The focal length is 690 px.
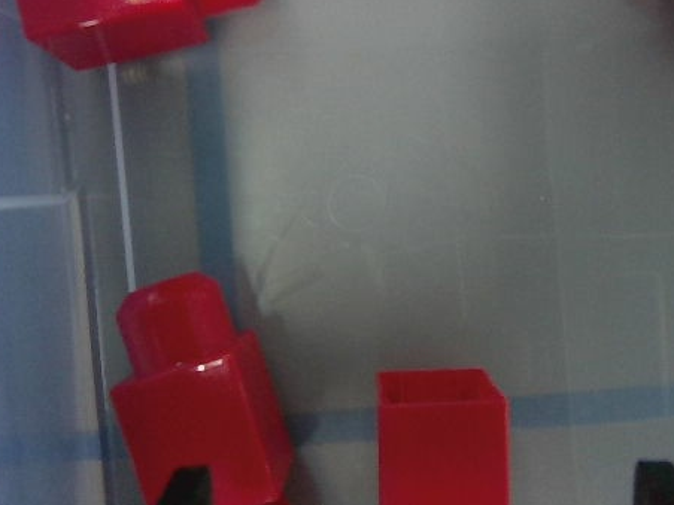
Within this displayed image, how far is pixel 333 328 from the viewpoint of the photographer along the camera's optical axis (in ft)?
0.667

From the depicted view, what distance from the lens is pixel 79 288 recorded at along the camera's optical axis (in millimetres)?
203

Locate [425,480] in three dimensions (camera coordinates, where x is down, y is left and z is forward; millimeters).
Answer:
(54, -21, 165)

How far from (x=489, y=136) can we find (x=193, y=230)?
91mm

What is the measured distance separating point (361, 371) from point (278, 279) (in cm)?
3.7

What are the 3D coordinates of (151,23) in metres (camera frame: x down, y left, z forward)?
(-0.055, 0.045, 0.167)

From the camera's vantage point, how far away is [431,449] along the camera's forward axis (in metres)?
0.165

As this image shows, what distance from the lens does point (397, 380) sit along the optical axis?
193mm

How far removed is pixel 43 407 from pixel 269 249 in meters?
0.076

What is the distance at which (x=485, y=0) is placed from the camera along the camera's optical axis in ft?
0.646

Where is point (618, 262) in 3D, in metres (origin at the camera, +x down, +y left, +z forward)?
(0.003, -0.083, 0.202)

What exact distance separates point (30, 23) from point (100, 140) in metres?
0.045

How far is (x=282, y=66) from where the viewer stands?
0.652 feet

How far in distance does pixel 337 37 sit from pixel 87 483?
148 millimetres

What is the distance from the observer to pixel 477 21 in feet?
0.647

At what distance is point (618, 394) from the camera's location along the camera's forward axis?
20.4 centimetres

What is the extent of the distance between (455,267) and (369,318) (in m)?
0.029

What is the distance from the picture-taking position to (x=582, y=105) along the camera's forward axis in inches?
7.82
